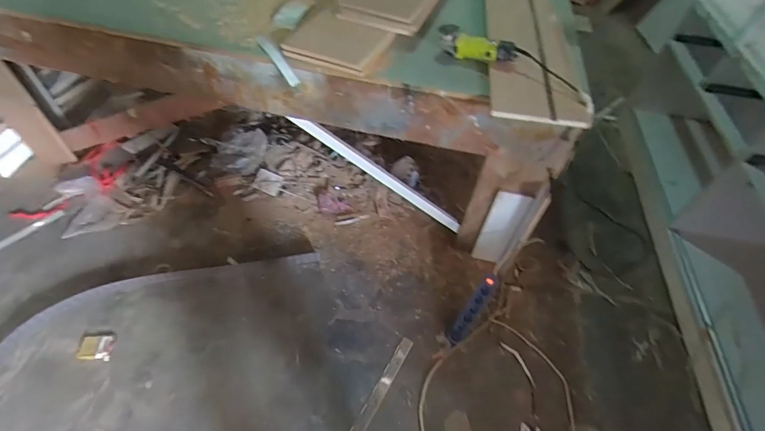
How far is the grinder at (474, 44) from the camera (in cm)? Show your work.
Edge pixels: (438, 28), (519, 53)
True size ≈ 27.8 cm
Size in the image = √((519 − 438)² + (53 − 28)²) = 85 px
Focal length ≈ 380 px
Distance = focal length × true size / size in the image = 380 × 27.8 / 85 = 124.3 cm
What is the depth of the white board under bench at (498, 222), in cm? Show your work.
Edge pixels: (517, 193), (485, 261)
True size ≈ 29.5 cm
Size in the image = √((517 − 485)² + (261 − 193)²) = 75 px
Distance = focal length × true size / size in the image = 380 × 29.5 / 75 = 149.5 cm
